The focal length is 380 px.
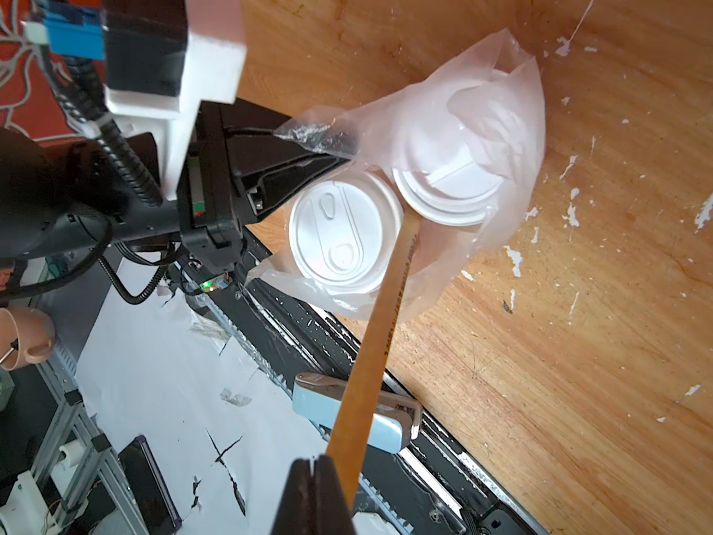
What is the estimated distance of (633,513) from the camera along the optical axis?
374mm

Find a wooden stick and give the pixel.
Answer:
[381,331]

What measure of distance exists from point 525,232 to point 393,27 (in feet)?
0.84

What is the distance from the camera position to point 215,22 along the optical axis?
0.436 ft

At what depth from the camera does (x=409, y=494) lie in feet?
1.49

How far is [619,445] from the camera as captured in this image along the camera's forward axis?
0.38 metres

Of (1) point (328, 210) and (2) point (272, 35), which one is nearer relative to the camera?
(1) point (328, 210)

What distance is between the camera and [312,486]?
0.08 m

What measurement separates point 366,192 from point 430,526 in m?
0.38

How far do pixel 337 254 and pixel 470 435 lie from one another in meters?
0.27

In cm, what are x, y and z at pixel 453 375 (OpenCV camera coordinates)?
(10.2, 10.9, 42.7)

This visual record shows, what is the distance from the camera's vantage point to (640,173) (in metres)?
0.36

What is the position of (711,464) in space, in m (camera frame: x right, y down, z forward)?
(0.290, 0.152, 0.353)

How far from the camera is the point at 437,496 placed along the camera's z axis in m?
0.44

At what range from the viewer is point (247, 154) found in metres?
0.21

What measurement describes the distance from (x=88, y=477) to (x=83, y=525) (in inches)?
5.95

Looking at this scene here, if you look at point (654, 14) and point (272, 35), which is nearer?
point (654, 14)

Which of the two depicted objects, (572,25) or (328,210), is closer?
(328,210)
